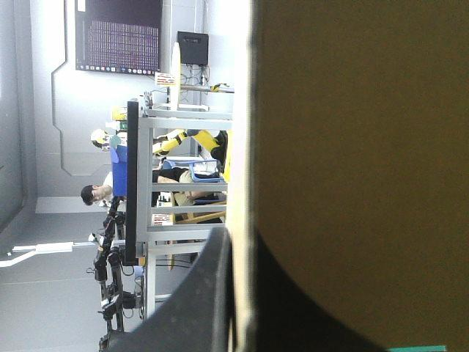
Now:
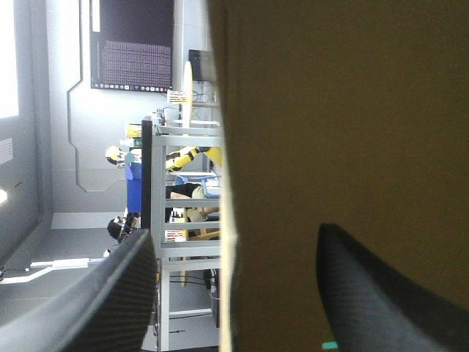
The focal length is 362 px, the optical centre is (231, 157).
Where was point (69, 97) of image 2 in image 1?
[53, 79]
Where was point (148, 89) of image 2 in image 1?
[135, 71]
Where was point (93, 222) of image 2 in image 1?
[78, 206]
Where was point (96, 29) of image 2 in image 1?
[81, 8]
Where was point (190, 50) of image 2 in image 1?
[178, 32]
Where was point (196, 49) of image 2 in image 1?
[184, 31]
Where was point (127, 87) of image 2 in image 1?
[113, 69]
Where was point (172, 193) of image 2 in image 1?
[159, 178]
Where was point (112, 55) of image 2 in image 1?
[98, 36]
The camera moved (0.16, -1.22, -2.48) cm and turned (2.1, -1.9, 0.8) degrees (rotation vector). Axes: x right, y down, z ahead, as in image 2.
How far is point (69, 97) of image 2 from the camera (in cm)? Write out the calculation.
Same point in image 1: (53, 79)
Lens distortion: small
Corrected for the turn = (53, 79) rotated by (-2.1, 1.9, -0.8) degrees = (68, 96)
Parallax in x = 68 - 69 = -1 px, too small to triangulate
Depth ≈ 455.5 cm
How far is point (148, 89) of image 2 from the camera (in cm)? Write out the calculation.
Same point in image 1: (135, 71)
Lens distortion: small
Corrected for the turn = (135, 71) rotated by (-2.1, 1.9, -0.8) degrees = (147, 87)
Parallax in y = 87 - 89 = -2 px, too small to triangulate
Depth ≈ 475.2 cm
